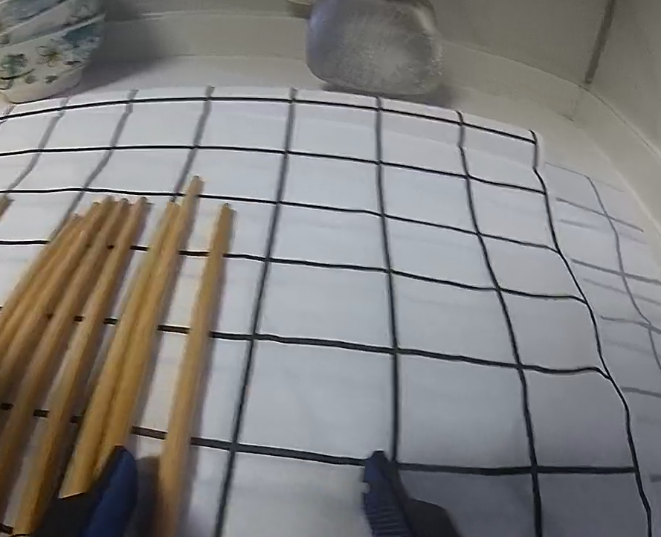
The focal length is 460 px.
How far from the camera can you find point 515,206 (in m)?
0.228

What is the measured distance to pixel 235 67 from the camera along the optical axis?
0.349m

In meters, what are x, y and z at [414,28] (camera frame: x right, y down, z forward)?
(0.063, -0.167, 0.283)

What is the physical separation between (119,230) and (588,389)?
0.649 feet

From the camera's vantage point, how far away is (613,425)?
5.51 inches

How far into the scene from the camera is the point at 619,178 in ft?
1.059

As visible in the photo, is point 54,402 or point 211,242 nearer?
point 54,402

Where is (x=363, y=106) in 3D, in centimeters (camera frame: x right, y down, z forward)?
(2.1, -9.1, 24.7)

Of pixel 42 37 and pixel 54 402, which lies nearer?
pixel 54 402

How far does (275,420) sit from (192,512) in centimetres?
3.6

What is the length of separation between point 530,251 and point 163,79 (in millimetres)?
284

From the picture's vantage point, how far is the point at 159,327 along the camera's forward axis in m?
0.145

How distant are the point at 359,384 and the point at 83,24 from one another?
31.5cm

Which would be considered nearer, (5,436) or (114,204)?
(5,436)

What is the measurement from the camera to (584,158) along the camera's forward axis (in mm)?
330

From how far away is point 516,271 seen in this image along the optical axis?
194 mm

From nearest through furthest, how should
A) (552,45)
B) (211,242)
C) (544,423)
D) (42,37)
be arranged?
1. (544,423)
2. (211,242)
3. (42,37)
4. (552,45)

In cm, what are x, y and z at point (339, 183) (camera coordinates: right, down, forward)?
(0.5, -4.1, 22.1)

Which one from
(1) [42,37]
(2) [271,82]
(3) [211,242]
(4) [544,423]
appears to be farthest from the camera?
(2) [271,82]

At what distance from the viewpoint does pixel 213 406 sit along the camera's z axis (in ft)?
0.419

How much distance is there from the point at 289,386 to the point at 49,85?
30.8cm

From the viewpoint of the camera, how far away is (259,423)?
4.97 inches

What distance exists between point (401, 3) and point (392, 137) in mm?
120
